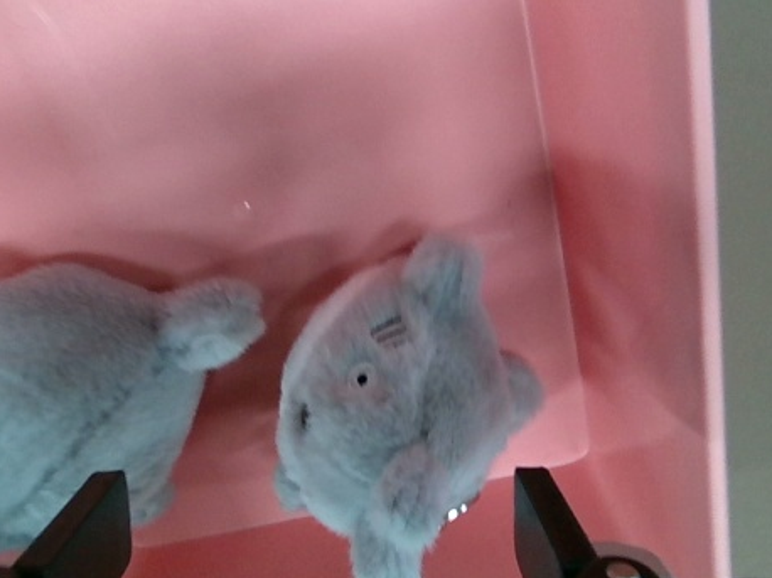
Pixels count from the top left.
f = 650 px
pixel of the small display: no small display in this image
grey plush toy pixel: (395, 400)
